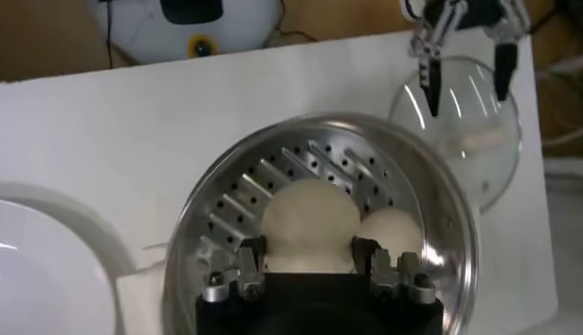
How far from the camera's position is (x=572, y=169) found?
107.0 centimetres

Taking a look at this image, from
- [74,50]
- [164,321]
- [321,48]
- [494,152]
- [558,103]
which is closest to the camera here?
[164,321]

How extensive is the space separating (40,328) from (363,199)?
0.435 m

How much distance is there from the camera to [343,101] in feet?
1.597

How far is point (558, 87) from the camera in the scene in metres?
1.519

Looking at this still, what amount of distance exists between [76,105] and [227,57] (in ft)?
0.667

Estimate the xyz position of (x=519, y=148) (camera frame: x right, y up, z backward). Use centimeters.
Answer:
(42.8, 3.6, -57.7)

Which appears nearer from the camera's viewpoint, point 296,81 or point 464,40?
point 296,81

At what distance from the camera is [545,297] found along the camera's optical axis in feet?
2.025

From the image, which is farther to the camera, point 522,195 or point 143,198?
point 522,195

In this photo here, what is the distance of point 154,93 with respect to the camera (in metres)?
0.417

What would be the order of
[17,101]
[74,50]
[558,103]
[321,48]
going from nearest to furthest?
[17,101]
[321,48]
[74,50]
[558,103]

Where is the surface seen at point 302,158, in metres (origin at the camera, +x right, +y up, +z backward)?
(0.012, 0.009, -0.327)

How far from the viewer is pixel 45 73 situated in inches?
37.83

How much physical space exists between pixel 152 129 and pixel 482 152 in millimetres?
549

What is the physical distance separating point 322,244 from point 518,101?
0.568 metres

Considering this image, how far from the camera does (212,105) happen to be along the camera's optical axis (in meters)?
0.437

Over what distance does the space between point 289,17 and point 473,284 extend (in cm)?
112.6

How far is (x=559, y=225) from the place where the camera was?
1039 mm

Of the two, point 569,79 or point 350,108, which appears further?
point 569,79

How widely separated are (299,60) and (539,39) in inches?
64.54

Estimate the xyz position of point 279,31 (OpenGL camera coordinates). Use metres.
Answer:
(-0.047, 0.509, -1.169)

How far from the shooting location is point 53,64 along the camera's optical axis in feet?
3.161
